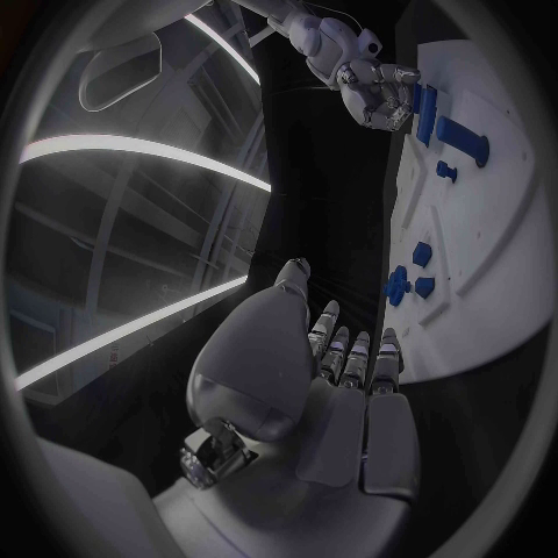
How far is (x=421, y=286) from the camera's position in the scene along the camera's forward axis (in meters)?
0.122

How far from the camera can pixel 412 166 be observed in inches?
7.50

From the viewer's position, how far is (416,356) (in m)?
0.129

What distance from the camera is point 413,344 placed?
144 mm

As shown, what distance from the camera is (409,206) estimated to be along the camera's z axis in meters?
0.204
